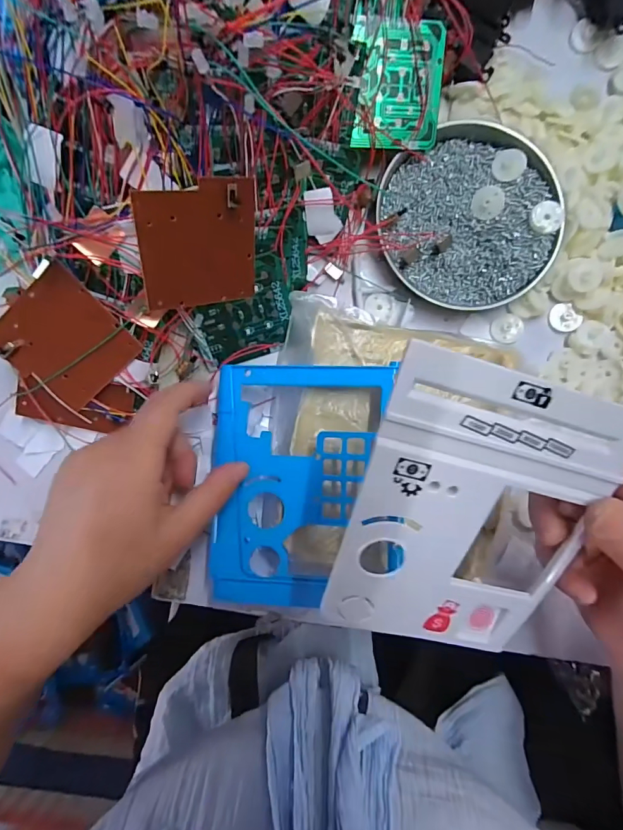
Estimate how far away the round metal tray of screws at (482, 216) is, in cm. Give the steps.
Edges: (470, 120), (470, 312)
Actual size ≈ 14.4 cm
Size in pixels = 312 - 120 = 192 px
Focal length ≈ 410 px
Depth = focal length · actual size / size in pixels = 410 · 14.4 / 192 = 30.8 cm
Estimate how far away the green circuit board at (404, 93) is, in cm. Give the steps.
Edges: (404, 20), (390, 149)
Actual size ≈ 8.9 cm
Size in pixels = √((404 - 390)² + (149 - 20)²) = 130 px
Depth = focal length · actual size / size in pixels = 410 · 8.9 / 130 = 28.1 cm
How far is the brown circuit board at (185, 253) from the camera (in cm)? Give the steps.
Edges: (202, 178), (201, 306)
Actual size ≈ 7.8 cm
Size in pixels = √((202 - 201)² + (306 - 178)²) = 128 px
Depth = focal length · actual size / size in pixels = 410 · 7.8 / 128 = 25.0 cm
